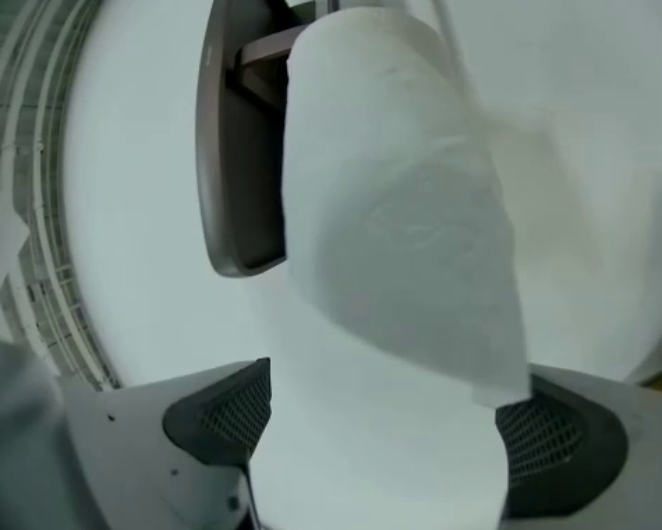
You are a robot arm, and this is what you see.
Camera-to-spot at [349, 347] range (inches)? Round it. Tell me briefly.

Estimated at 9 inches.

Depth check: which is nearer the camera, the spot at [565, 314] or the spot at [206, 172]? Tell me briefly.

Pretty sure it's the spot at [206, 172].

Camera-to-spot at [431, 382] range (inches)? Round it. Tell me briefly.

It's 8 inches away.

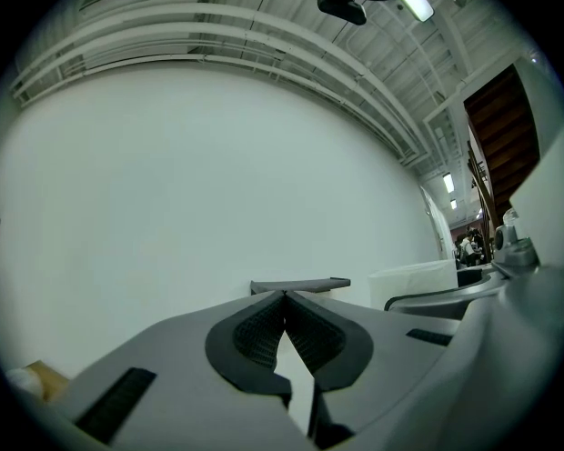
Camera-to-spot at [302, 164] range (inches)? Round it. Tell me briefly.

Estimated at 24 inches.

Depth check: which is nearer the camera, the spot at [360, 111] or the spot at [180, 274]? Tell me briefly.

Pretty sure it's the spot at [180, 274].

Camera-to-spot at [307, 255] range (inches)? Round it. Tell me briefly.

It's 18 inches away.

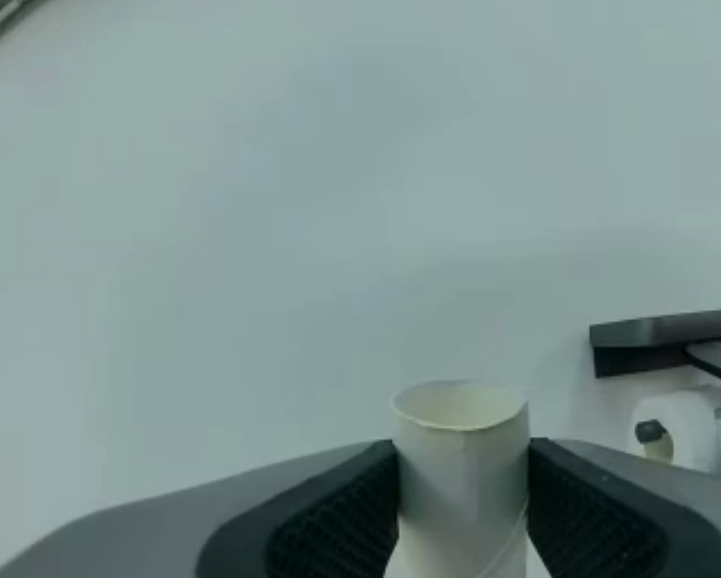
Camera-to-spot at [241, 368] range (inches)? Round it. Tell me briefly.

Estimated at 14 inches.

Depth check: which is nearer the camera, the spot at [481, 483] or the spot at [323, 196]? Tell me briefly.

Pretty sure it's the spot at [481, 483].

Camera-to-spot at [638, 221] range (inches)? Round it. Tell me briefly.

It's 11 inches away.

